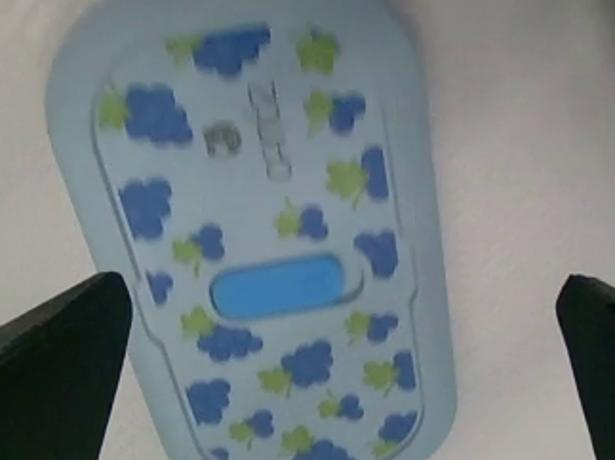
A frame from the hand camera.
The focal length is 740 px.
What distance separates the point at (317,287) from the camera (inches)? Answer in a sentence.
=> Measured from the camera, the point at (317,287) is 9.0 inches away.
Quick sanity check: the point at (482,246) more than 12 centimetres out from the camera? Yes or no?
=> Yes
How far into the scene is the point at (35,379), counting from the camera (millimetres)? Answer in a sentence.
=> From the viewpoint of this photo, the point at (35,379) is 110 millimetres away.
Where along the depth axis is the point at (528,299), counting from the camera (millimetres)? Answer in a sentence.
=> Seen from the camera, the point at (528,299) lies at a depth of 242 millimetres.
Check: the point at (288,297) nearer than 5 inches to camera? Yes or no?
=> No
